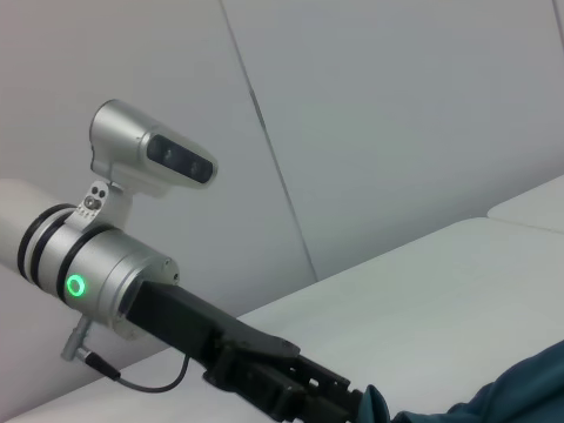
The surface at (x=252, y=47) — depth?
About 79.3 centimetres

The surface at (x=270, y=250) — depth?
About 84.1 centimetres

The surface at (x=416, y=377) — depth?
About 52.7 centimetres

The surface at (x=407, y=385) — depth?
About 52.0 centimetres

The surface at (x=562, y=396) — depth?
About 43.3 centimetres

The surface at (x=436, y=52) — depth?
About 85.7 centimetres

